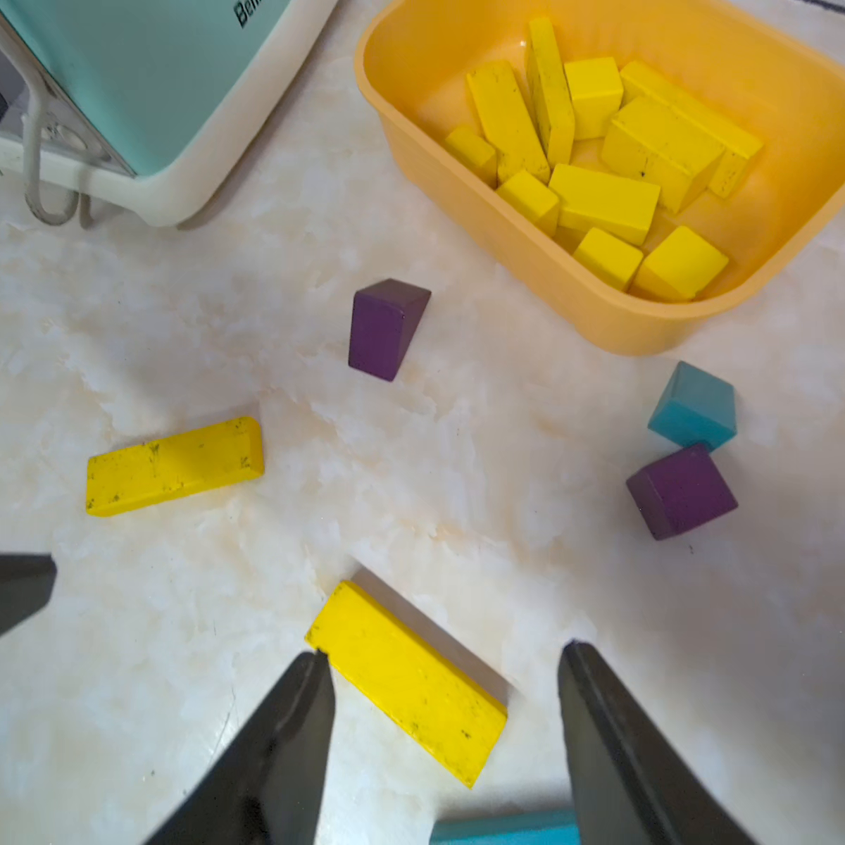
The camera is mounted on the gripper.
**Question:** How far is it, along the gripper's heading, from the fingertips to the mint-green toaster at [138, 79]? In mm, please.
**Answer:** Close to 231 mm.

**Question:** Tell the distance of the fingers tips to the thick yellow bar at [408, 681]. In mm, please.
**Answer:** The gap is 124 mm.

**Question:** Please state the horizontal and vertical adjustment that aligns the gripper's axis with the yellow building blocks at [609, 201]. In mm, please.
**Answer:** The in-plane displacement from the gripper axis to the yellow building blocks at [609, 201] amounts to 91 mm right and 65 mm up.

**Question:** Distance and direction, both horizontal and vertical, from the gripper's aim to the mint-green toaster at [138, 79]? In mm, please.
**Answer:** Go 164 mm left and 120 mm up.

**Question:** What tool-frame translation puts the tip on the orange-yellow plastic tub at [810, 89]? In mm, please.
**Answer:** Go 177 mm right, 114 mm up and 211 mm forward.

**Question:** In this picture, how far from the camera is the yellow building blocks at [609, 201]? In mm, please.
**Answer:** Around 269 mm.

